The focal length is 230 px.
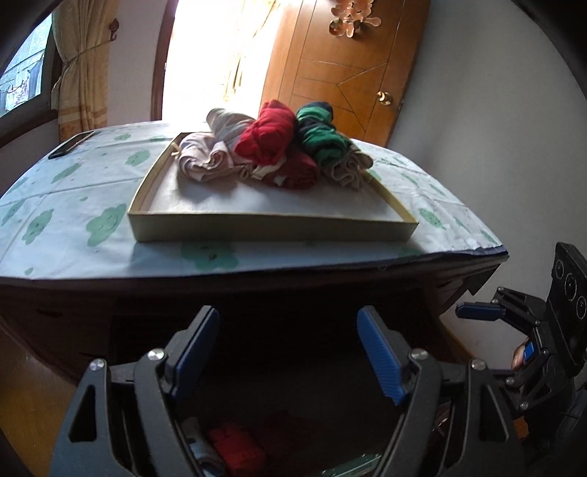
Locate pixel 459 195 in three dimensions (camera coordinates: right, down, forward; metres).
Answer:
(0.752, -0.238, 0.751)

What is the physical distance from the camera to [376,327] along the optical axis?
0.308 ft

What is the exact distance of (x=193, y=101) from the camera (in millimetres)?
2006

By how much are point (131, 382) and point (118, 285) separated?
4.05 inches

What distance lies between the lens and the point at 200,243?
0.578ft

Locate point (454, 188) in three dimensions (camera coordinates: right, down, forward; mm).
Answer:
(728, -273, 761)

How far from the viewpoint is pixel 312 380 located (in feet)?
0.834

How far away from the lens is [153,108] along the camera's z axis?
2.661ft

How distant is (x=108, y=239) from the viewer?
0.508 feet

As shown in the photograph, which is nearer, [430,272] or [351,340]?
[430,272]

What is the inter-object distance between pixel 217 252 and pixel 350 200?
0.660 feet

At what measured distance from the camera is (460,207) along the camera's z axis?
481mm

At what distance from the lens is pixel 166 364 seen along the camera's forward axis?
2.64 inches

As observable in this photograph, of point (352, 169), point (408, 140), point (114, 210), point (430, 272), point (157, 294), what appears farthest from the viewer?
point (408, 140)

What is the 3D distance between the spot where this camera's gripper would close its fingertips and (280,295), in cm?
4.7

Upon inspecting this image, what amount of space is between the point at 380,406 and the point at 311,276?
0.226 m

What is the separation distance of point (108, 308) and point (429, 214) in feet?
1.576

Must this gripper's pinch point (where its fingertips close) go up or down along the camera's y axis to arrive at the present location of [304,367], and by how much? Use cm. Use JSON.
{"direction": "down", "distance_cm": 11.9}

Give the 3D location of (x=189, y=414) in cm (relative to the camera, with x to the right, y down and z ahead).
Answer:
(-11.3, 18.8, 18.8)

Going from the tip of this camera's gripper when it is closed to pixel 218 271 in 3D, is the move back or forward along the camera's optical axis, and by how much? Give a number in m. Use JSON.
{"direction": "forward", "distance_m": 0.027}

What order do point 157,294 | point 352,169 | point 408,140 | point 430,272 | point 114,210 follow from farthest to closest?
point 408,140 > point 352,169 > point 430,272 > point 114,210 > point 157,294

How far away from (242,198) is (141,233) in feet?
0.395

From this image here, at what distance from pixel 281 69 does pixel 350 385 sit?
159.3 cm

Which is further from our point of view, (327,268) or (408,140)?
(408,140)

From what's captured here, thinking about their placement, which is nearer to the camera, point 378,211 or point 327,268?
point 327,268

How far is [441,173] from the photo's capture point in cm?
78.2

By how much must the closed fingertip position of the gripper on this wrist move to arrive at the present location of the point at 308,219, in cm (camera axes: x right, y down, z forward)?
(1.7, -6.1, 5.9)
